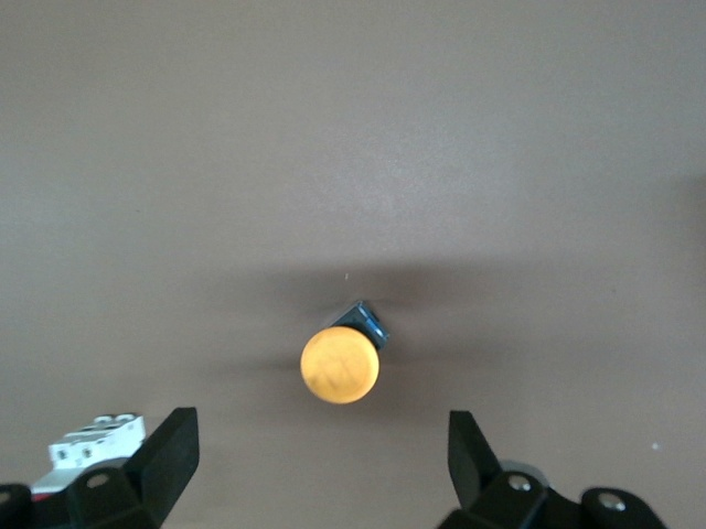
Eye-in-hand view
The sideways and vertical offset from the gripper's axis to the yellow button at <339, 358> is 0.3cm right and 0.9cm up.
